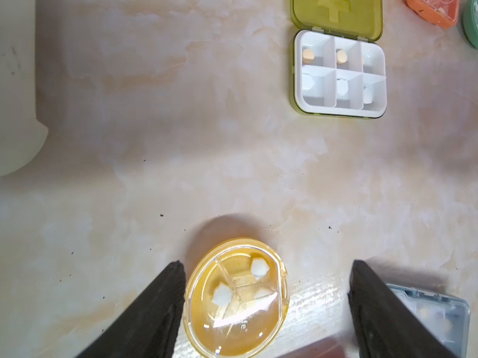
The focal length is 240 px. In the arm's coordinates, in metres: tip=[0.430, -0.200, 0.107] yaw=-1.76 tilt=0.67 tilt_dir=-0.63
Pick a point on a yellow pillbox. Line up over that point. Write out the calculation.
Yellow pillbox: pixel (237, 300)
Spot straight below the gripper: (224, 232)
Offset right in the picture ≈ 0.009 m
Offset up in the picture ≈ -0.044 m
Picture right, in the arm's axes = (cos(yaw), sin(yaw)) = (cos(-1.76), sin(-1.76)) = (-0.188, -0.982)
Picture up, in the arm's axes = (-sin(yaw), cos(yaw)) = (0.982, -0.188)
Move = offset right × picture right + offset up × picture up = 0.009 × (-0.188, -0.982) + (-0.044) × (0.982, -0.188) = (-0.045, -0.001) m
New position = tip + move = (0.430, -0.200) + (-0.045, -0.001) = (0.385, -0.201) m
Length of the move = √((-0.045)² + (-0.001)²) = 0.045 m
Lined up already (within 0.02 m)? 0.045 ≥ 0.02, so no
